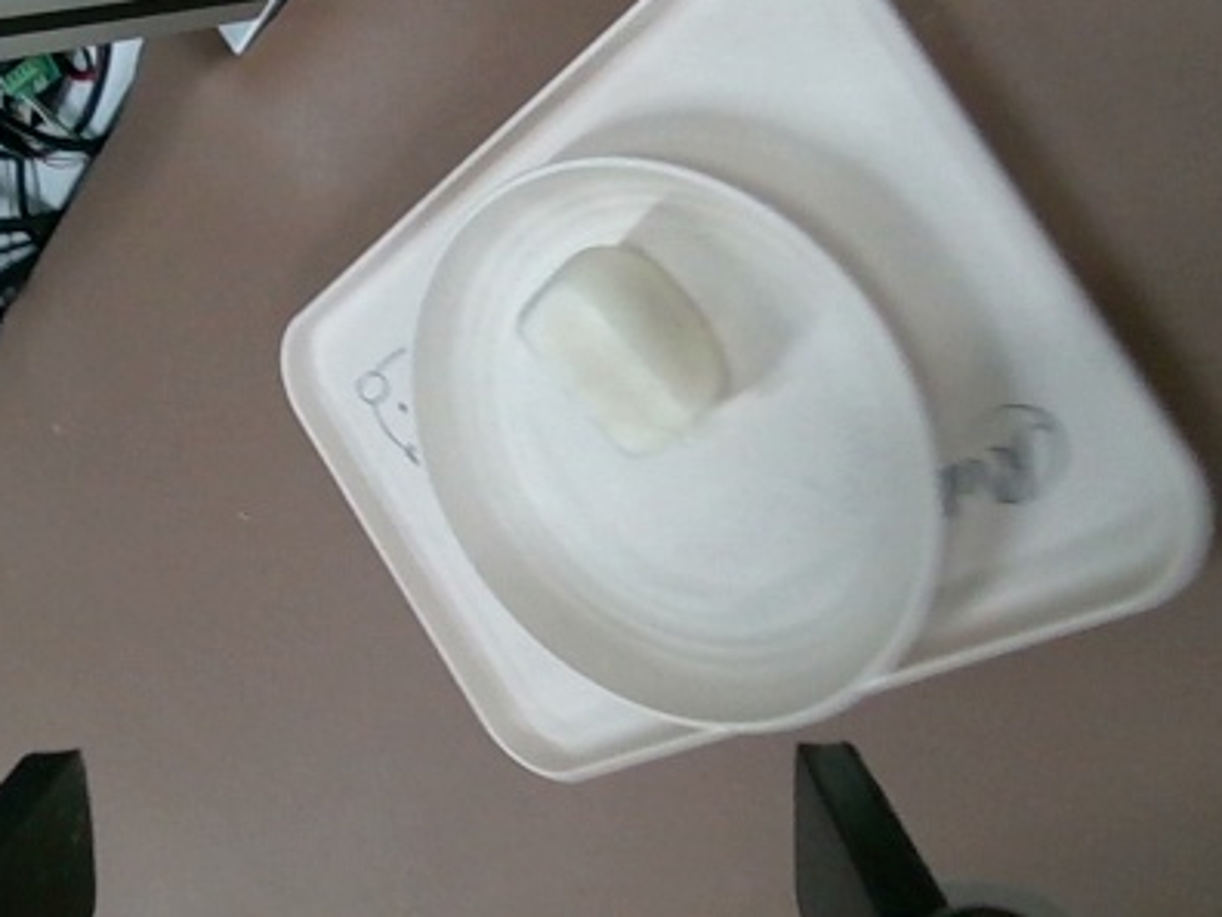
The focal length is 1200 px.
required jaw opening for the bun:
66 millimetres
the tray @ x=1038, y=390 distance from the plate @ x=766, y=578:
115 millimetres
more distant of the tray / the bun:
The bun
